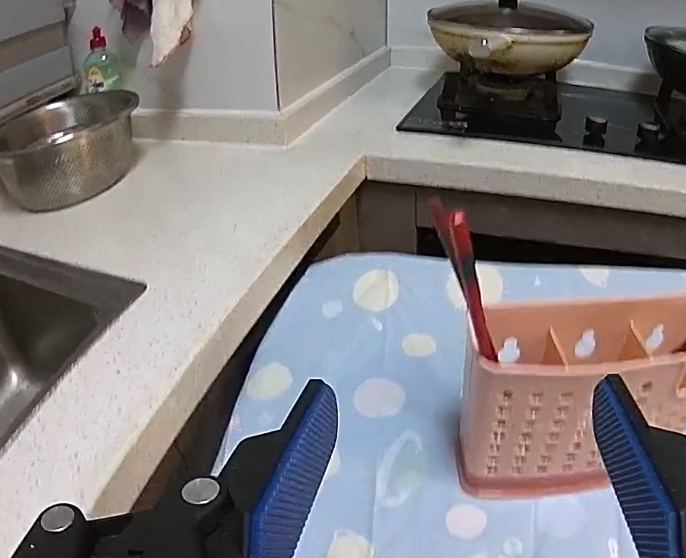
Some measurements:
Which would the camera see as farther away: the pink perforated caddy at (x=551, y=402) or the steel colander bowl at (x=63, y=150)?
steel colander bowl
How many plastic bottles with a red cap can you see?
Just one.
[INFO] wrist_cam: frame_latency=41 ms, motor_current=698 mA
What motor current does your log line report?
The log line reports a motor current of 698 mA.
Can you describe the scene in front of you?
I'm looking at a kitchen corner with a pale speckled counter, a sink on the left and a black gas stove at the back with a lidded pan on it. In front of me is a light blue surface with pale spots, holding a pink perforated holder with red and dark sticks in it. A metal basin and a small bottle stand on the counter to the left.
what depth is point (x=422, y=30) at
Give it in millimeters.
1186
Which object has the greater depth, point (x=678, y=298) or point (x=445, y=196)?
point (x=445, y=196)
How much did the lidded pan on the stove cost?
I can't tell what the pan cost from a photo.
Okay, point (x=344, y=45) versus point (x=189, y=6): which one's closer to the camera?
point (x=189, y=6)
